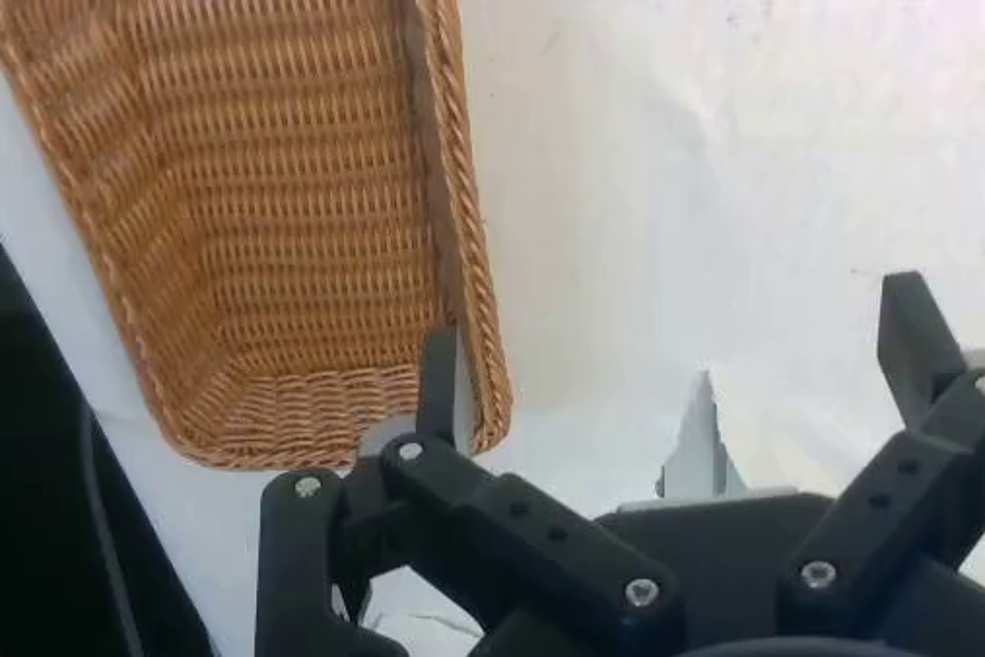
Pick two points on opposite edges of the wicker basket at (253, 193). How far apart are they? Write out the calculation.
Physical size ≈ 18.7 cm
Edge pixels: (83, 246), (474, 191)
Apparent size = √((474 - 83)² + (246 - 191)²) = 395 px
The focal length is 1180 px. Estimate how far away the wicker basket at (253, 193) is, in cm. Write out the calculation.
Distance = focal length · physical size / apparent size = 1180 · 18.7 / 395 = 55.9 cm
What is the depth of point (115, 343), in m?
0.68
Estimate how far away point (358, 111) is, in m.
0.55
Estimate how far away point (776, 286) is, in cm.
64.7
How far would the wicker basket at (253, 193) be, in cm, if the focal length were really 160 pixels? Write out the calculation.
Distance = focal length · physical size / apparent size = 160 · 18.7 / 395 = 7.6 cm
